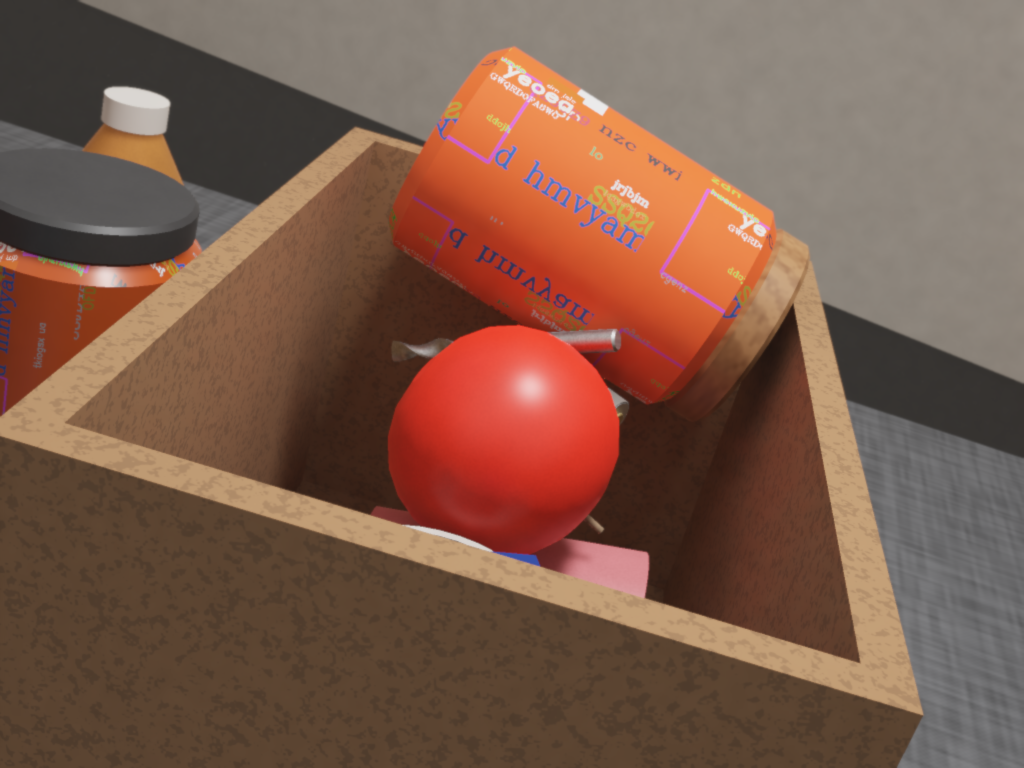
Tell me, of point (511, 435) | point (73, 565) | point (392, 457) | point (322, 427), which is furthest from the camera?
point (322, 427)

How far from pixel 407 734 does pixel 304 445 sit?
30.6 cm

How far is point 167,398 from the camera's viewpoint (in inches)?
13.28

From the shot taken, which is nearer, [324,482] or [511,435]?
[511,435]

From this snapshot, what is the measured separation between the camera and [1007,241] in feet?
9.617

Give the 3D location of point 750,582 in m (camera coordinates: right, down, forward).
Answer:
(0.076, 0.063, 0.398)

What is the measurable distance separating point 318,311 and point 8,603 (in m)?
0.247

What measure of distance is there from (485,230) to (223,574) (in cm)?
20.4

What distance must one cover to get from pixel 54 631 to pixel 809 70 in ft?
9.787

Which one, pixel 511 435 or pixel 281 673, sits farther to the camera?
pixel 511 435

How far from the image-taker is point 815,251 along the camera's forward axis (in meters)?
3.143

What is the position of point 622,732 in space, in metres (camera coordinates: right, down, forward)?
(0.023, 0.074, 0.265)

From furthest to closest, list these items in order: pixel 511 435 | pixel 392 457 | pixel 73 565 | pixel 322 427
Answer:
pixel 322 427 > pixel 392 457 > pixel 511 435 > pixel 73 565

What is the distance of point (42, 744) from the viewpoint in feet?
0.951

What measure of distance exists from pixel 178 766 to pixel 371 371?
11.44 inches

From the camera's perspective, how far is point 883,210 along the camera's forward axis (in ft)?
9.974

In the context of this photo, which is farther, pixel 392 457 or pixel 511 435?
pixel 392 457

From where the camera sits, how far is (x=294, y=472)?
1.843 feet

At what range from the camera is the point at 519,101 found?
0.435m

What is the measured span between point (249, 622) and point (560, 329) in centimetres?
21.3

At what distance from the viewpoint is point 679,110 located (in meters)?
3.202

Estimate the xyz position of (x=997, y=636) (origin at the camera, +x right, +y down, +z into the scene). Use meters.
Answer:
(0.244, 0.127, 0.630)

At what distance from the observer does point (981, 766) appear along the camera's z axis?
0.530 m
